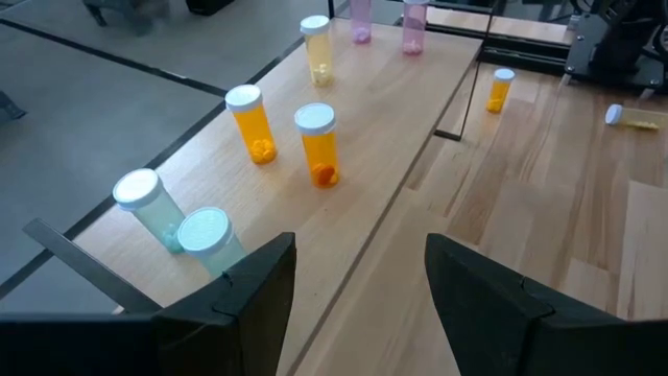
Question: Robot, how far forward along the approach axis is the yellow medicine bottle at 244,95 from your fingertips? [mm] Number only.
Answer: 157

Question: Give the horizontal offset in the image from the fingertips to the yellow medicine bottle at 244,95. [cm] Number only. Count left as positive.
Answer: +7.7

